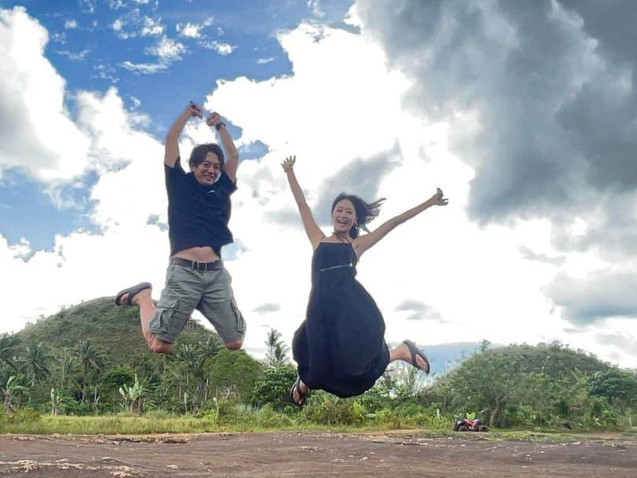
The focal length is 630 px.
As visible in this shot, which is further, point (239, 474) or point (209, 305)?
point (239, 474)

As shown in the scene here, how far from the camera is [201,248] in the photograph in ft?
10.7

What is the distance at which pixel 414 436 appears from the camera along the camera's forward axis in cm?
4778

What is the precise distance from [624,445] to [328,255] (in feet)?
162

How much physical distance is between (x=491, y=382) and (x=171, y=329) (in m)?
66.4

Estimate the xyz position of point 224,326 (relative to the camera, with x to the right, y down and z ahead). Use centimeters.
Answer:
(-48, 45, 321)

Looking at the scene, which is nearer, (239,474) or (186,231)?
(186,231)

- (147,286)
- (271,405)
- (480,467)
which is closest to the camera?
(147,286)

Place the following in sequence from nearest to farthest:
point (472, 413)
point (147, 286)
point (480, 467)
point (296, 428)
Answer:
point (147, 286), point (480, 467), point (296, 428), point (472, 413)

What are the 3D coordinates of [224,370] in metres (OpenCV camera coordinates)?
(-1.28, 1.79, 8.60)

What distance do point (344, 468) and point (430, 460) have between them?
592 cm

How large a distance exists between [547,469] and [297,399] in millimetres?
30741

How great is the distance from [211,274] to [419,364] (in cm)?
124

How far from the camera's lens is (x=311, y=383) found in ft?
11.3

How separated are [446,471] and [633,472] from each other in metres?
9.48

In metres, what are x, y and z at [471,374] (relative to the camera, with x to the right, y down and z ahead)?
(15.24, 13.55, 64.58)

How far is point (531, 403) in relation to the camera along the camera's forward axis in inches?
2768

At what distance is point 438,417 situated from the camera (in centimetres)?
6048

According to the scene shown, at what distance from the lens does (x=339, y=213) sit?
3.62 metres

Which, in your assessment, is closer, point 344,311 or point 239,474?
point 344,311

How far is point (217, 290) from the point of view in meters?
3.22

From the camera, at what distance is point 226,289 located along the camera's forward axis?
3.20m

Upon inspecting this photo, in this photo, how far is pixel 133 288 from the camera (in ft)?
10.5
